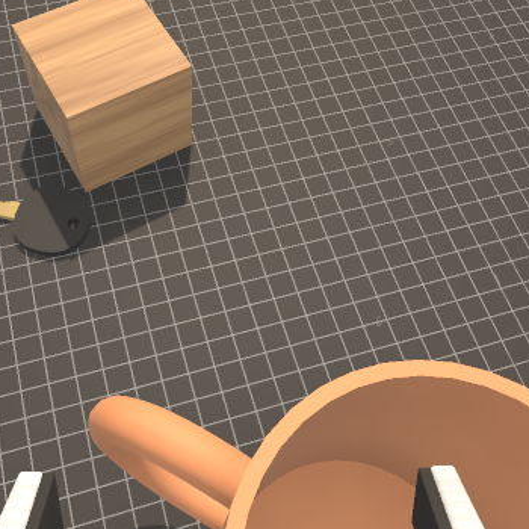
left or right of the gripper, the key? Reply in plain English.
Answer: Looks like left.
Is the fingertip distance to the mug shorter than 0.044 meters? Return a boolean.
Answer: False
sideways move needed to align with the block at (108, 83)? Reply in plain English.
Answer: About 0.038 meters to the left, I think.
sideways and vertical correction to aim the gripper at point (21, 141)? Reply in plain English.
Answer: About 0.076 meters to the left and 0.022 meters up.
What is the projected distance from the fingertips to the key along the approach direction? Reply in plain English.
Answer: 0.116 meters in the pointing direction.
